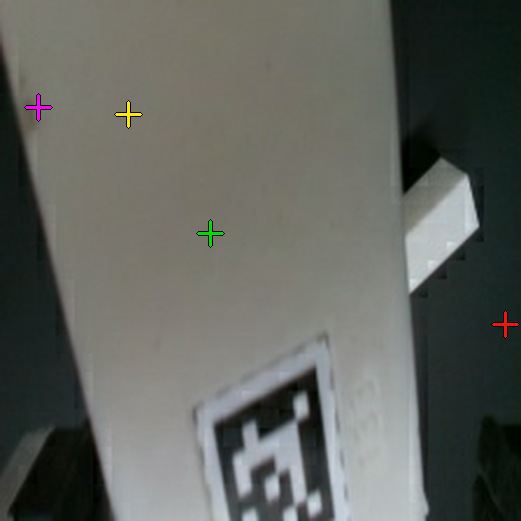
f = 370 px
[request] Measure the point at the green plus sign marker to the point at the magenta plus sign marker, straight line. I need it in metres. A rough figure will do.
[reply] 0.03
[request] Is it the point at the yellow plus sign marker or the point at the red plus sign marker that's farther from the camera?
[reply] point at the red plus sign marker
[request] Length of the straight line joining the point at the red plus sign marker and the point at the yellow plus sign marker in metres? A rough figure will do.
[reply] 0.29
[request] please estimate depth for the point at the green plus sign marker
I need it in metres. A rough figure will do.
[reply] 0.06
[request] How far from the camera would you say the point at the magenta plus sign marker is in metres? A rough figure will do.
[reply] 0.05
